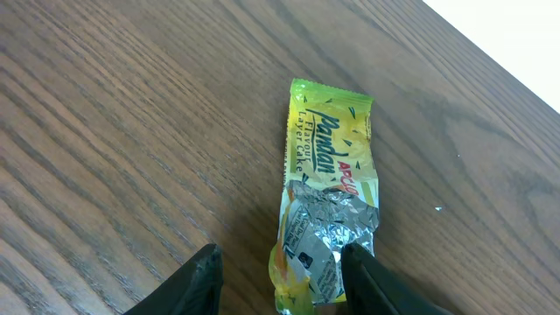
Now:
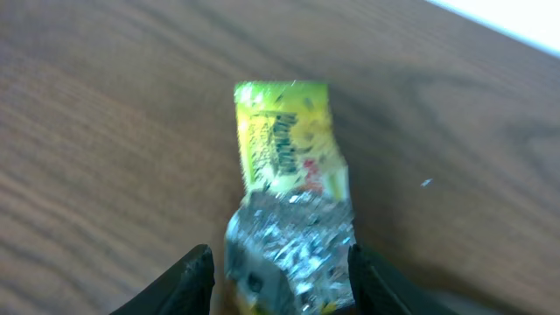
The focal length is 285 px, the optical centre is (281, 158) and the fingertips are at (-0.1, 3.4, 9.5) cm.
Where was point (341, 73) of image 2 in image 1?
[385, 91]
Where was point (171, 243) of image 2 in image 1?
[211, 209]
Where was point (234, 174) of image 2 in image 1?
[275, 160]
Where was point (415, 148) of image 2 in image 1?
[434, 176]
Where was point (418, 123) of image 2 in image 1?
[441, 154]
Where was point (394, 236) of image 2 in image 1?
[401, 248]
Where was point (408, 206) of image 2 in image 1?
[419, 225]
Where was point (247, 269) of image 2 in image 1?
[299, 249]
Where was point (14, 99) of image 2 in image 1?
[83, 38]
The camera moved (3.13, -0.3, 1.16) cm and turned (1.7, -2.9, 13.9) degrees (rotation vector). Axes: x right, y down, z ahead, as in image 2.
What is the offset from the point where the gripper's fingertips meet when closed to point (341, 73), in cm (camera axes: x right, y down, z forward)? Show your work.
In image 1: (385, 91)
Lens distortion: small
Without the rotation = (385, 91) rotated by (-1.7, 2.9, -13.9) degrees = (382, 74)
Shift in x = 382 - 341 = 41 px
Pixels from centre = 382 - 281 = 101 px
Depth = (focal length * move right - pixels from centre * move ahead) / shift = (285 * 3.13 - 101 * 1.16) / 41 = (892.05 - 117.16) / 41 = 774.89 / 41 = 18.9 cm
Right of the camera = (x - centre x) * depth / focal length = (341 - 281) * 18.9 / 285 = 4.0 cm
Down from the camera = (y - centre y) * depth / focal length = (73 - 158) * 18.9 / 285 = -5.6 cm
Offset = (right, down, depth) - fingertips = (4.0, -5.6, 18.9) - (-0.1, 3.4, 9.5) = (4.1, -9.0, 9.4) cm
Between the fingers? no
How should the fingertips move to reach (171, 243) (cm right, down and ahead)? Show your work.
In image 1: (211, 209)
Lens distortion: small
Without the rotation = (211, 209) rotated by (-1.7, 2.9, -13.9) degrees = (241, 231)
Shift in x = 241 - 171 = 70 px
Pixels from centre = 241 - 281 = -40 px
Depth = (focal length * move right - pixels from centre * move ahead) / shift = (285 * 3.13 - (-40) * 1.16) / 70 = (892.05 - (-46.4)) / 70 = 938.45 / 70 = 13.4 cm
Right of the camera = (x - centre x) * depth / focal length = (171 - 281) * 13.4 / 285 = -5.2 cm
Down from the camera = (y - centre y) * depth / focal length = (243 - 158) * 13.4 / 285 = 4.0 cm
Offset = (right, down, depth) - fingertips = (-5.2, 4.0, 13.4) - (-0.1, 3.4, 9.5) = (-5.1, 0.6, 3.9) cm
Between the fingers? no
